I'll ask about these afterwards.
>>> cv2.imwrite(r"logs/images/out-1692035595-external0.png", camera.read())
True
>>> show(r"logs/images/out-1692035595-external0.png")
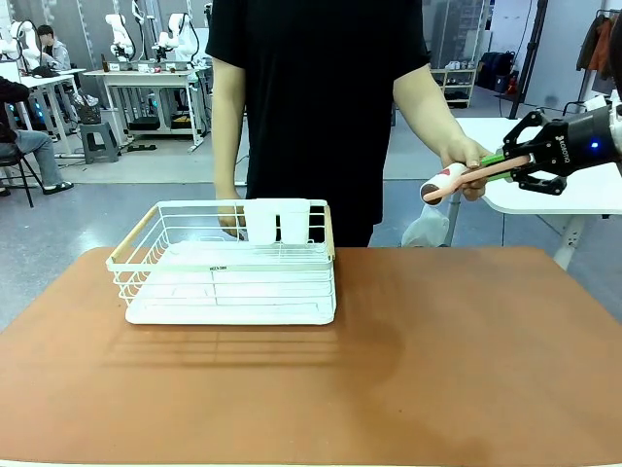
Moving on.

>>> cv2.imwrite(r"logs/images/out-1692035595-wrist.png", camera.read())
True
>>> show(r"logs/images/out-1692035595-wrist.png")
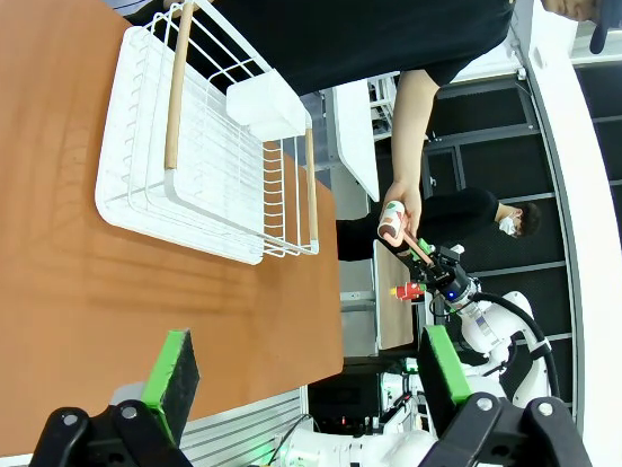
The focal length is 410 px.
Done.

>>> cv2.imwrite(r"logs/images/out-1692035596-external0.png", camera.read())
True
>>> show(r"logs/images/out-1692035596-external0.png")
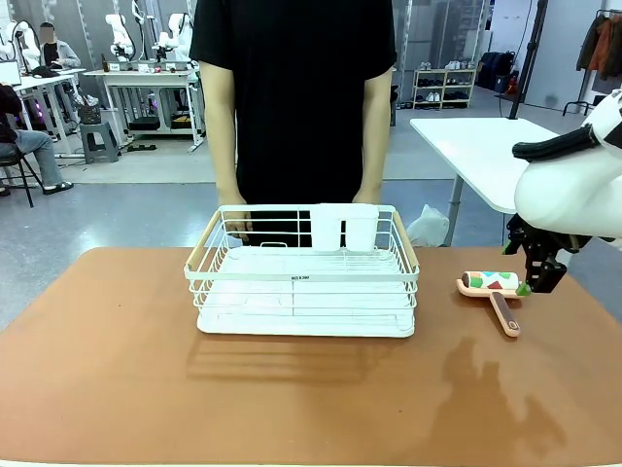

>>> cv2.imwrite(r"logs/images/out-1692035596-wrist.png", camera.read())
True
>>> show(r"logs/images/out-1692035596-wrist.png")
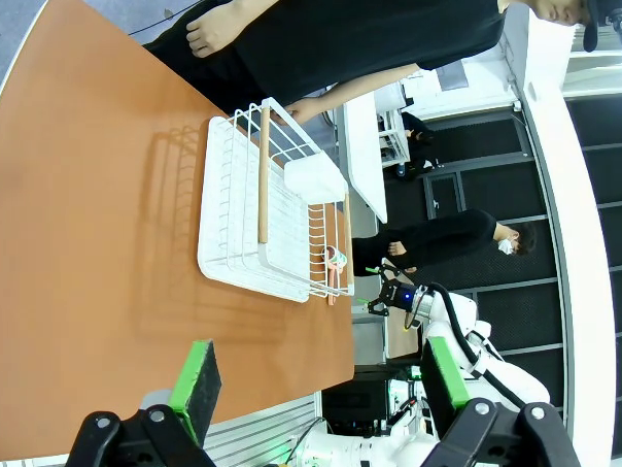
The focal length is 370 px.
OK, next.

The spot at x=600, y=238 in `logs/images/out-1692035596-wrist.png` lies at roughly 8 ft from the camera.
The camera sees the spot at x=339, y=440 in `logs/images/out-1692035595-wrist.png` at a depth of 3 ft.
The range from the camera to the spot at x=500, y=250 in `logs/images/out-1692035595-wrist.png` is 10 ft.
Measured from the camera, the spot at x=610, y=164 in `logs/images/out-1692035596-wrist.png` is 8 ft away.
